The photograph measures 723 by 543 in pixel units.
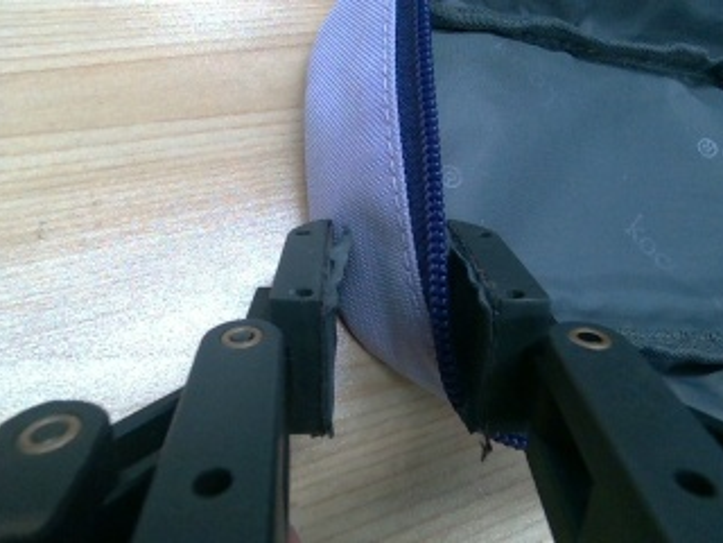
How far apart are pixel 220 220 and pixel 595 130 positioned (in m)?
0.105

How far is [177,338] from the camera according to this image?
0.100 m

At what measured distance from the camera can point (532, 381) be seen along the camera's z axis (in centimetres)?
7.4

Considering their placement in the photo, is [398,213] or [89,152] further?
[89,152]

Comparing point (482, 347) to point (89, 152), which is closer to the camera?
point (482, 347)

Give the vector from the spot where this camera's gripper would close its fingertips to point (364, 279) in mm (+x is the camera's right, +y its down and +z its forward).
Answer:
(-3, 6, -18)

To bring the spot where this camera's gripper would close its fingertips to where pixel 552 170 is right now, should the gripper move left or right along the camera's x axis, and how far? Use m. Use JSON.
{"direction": "right", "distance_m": 0.045}

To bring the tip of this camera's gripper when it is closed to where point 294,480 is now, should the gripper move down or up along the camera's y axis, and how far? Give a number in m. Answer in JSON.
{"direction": "down", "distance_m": 0.046}

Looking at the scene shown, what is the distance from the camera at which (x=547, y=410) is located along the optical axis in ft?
0.228

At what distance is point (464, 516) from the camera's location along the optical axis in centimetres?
10.3

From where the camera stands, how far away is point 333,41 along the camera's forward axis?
9.8cm

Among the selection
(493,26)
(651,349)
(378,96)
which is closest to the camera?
(378,96)

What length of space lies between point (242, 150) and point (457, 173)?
2.06 inches

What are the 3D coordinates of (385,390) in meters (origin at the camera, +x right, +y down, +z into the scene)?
(0.005, 0.026, 0.107)

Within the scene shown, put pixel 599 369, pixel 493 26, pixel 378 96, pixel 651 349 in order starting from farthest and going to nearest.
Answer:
pixel 493 26
pixel 651 349
pixel 378 96
pixel 599 369

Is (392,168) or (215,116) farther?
(215,116)

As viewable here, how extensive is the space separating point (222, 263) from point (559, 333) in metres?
0.070

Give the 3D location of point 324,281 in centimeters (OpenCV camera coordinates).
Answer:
(-0.6, 0.2, 7.6)

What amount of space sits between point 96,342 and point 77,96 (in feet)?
0.189

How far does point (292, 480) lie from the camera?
9.7cm

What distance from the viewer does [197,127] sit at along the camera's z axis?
11.6cm

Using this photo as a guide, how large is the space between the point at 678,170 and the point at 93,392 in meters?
0.162

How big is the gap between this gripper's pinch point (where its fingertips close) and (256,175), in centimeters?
3.5

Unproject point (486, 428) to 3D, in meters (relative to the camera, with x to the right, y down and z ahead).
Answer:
(0.019, 0.024, 0.076)

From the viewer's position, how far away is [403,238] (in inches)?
3.16

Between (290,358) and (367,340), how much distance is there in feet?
0.111

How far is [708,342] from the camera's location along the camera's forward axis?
0.110m
